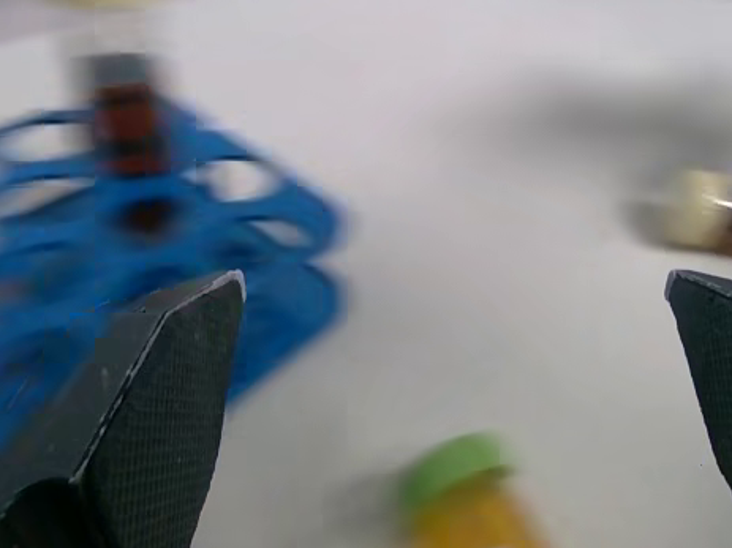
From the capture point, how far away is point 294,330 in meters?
0.23

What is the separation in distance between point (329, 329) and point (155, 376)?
0.16 metres

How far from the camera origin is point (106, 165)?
218mm

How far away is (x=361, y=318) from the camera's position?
0.24 metres

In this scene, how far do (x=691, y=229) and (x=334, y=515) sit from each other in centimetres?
20.0

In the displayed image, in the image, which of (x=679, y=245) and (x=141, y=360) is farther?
(x=679, y=245)

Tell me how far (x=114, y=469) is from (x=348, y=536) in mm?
129

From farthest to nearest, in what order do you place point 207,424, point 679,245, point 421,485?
point 679,245
point 421,485
point 207,424

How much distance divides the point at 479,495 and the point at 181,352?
121 mm

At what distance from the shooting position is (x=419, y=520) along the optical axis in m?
0.18

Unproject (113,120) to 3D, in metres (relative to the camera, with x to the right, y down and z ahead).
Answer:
(-0.085, -0.052, 0.214)

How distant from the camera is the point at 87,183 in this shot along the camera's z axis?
0.705 ft

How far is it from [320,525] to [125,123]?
0.473ft

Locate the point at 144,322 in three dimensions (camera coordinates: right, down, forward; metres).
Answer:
(-0.026, 0.006, 0.075)

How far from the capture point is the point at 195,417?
83mm

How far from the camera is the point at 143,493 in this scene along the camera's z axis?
0.224 ft

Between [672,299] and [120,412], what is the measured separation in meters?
0.08

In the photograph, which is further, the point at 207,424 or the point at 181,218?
the point at 181,218

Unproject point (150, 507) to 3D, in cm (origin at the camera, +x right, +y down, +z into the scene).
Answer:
(-2.3, 2.5, 7.0)

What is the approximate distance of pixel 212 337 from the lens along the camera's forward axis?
9.1 centimetres

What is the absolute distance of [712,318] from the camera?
0.09m

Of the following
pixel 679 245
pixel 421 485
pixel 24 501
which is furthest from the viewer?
pixel 679 245
